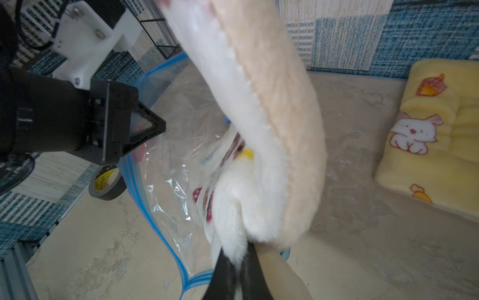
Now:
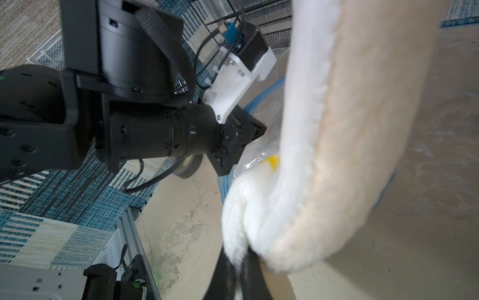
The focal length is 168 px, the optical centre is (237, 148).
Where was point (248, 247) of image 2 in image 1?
moved
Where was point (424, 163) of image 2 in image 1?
[333, 186]
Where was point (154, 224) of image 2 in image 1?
[59, 264]
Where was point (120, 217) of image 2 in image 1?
[1, 258]
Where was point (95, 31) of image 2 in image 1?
moved
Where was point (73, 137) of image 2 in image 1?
moved
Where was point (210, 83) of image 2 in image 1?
moved
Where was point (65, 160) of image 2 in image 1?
moved
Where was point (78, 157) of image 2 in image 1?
moved
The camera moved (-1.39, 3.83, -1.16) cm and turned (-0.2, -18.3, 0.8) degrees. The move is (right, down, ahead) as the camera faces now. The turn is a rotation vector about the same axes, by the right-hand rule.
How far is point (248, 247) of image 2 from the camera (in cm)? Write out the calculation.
Same point in image 1: it moved, so can't triangulate
Depth by eye ≈ 7.4 cm
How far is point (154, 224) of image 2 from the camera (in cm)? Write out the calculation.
Same point in image 1: (59, 264)
Lens distortion: small, but non-square pixels can throw off triangulation
Depth by eye ≈ 50.3 cm
